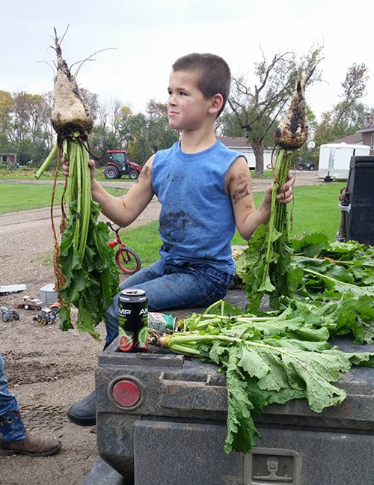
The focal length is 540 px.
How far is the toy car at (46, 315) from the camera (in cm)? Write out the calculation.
Edges: (33, 318), (56, 318)
Actual size ~ 26.0 cm
Size in the image = 56 - 33 = 23 px
Distance from the camera = focal length * actual size / size in the image = 540 * 26.0 / 23 = 610.4 cm
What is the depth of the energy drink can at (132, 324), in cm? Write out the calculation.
Edges: (133, 288), (132, 351)
Actual size ~ 26.4 cm
Size in the image = sqrt((133 - 132)**2 + (351 - 288)**2) = 63 px
Distance from the camera = focal length * actual size / size in the image = 540 * 26.4 / 63 = 226.3 cm
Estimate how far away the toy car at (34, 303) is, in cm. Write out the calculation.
Edges: (23, 302), (43, 304)
Actual size ~ 24.6 cm
Size in the image = sqrt((43 - 23)**2 + (304 - 302)**2) = 20 px
Distance from the camera = focal length * actual size / size in the image = 540 * 24.6 / 20 = 664.2 cm
